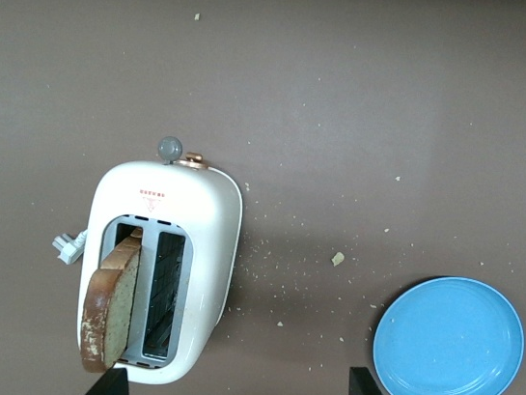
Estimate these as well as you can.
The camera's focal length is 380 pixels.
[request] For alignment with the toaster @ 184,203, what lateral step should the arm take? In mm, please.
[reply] 62mm to the left
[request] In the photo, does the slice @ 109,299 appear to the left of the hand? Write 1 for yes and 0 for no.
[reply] 1
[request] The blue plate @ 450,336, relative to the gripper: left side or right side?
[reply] Right
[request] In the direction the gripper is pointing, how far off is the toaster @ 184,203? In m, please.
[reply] 0.186m
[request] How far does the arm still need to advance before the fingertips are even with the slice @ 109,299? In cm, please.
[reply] 12.9cm
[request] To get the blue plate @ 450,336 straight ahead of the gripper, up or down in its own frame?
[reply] Down
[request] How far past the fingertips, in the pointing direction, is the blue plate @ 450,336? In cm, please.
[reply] 34.1cm
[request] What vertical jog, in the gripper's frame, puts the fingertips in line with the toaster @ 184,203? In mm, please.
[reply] 74mm up
